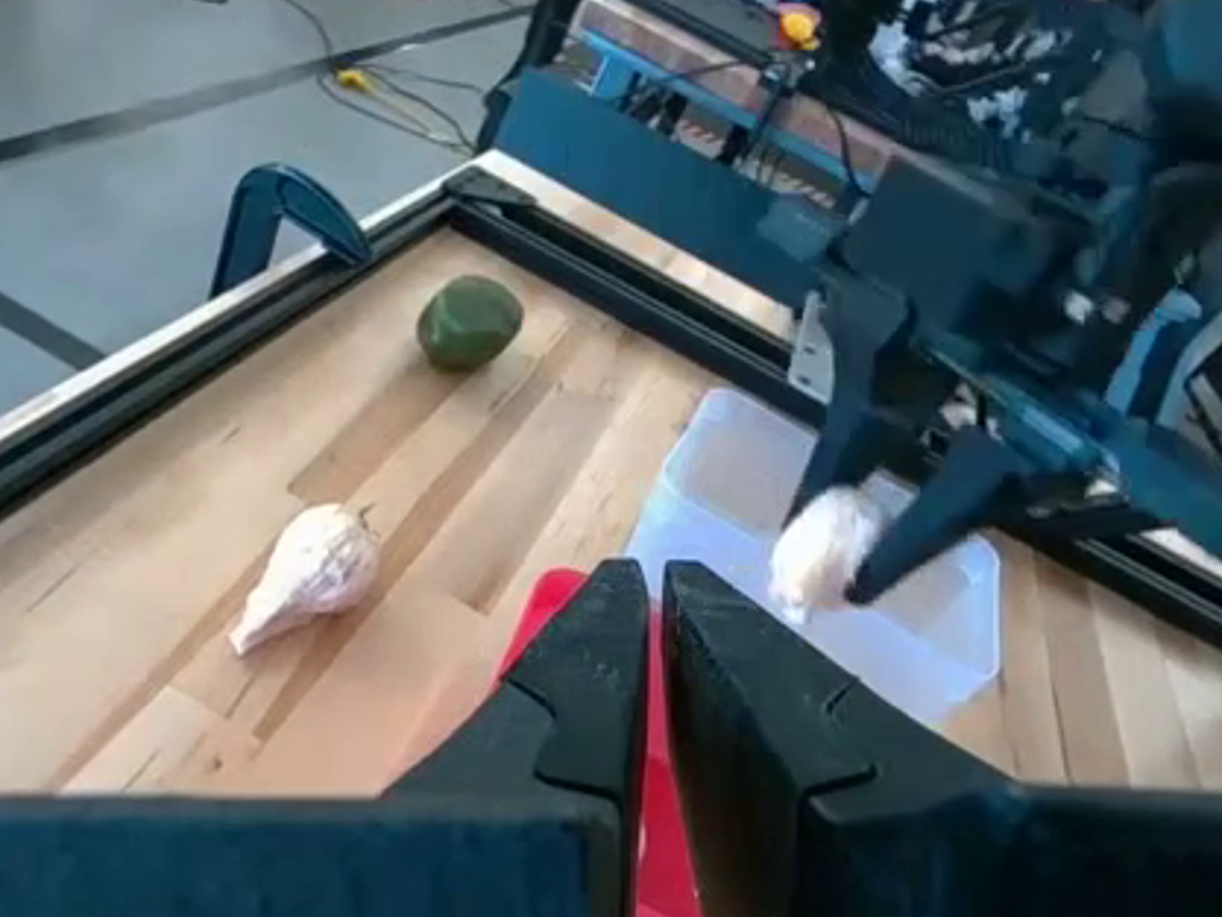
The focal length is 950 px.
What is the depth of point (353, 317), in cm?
57.8
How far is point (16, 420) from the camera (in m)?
0.401
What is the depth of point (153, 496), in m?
0.413
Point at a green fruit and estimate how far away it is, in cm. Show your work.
Position in the image: (473, 309)
Edges: (431, 359), (503, 287)
Size in pixels = sqrt((503 - 431)^2 + (359 - 287)^2) = 102 px
True size ≈ 6.3 cm
Distance = focal length * true size / size in pixels = 950 * 6.3 / 102 = 58.7 cm
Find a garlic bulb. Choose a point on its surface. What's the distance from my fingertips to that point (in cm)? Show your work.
Where the fingertips would meet: at (662, 611), depth ≈ 11.0 cm
Garlic bulb: at (323, 563), depth ≈ 38.0 cm
Ahead = object depth - fingertip depth = 38.0 - 11.0 = 27.0 cm
Right of the fingertips ≈ -11.0 cm
Down from the fingertips ≈ 2.8 cm
Distance = sqrt(ahead^2 + right^2 + down^2) = sqrt(27.0^2 + (-11.0)^2 + 2.8^2) = 29.3 cm
